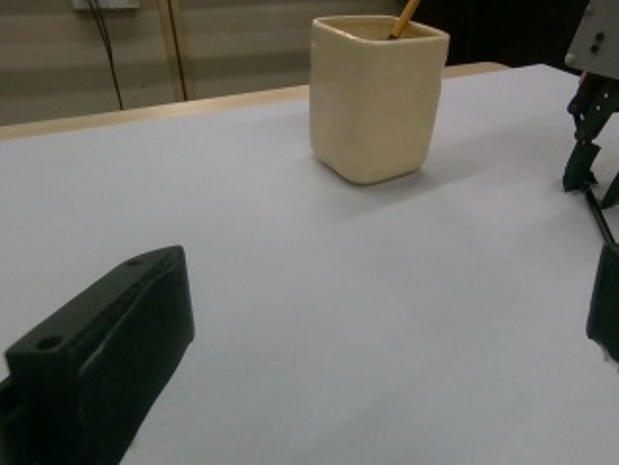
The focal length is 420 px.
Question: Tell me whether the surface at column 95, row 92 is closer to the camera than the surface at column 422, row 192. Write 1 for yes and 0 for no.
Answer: 0

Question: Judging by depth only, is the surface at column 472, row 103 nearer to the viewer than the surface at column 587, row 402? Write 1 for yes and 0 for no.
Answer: 0

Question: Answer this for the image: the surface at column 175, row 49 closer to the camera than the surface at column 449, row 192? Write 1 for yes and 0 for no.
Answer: 0

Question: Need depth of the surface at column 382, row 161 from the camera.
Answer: Looks like 31.9 cm.

